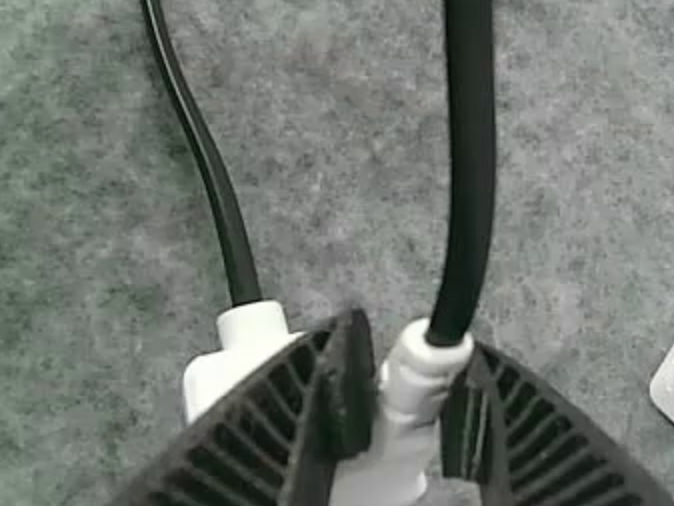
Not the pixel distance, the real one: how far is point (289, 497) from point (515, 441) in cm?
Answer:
2.7 cm
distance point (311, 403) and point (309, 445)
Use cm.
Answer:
0.6 cm
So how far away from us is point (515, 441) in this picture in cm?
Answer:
10.7 cm
